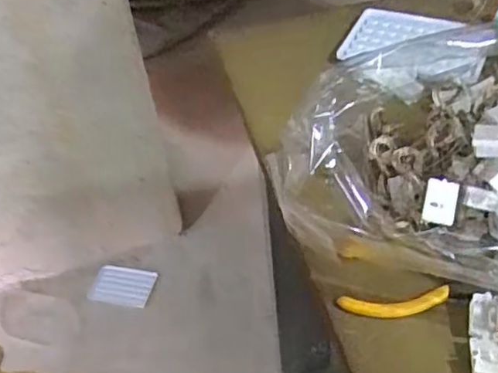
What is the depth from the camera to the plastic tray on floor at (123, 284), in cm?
128.9
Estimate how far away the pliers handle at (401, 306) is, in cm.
39.0
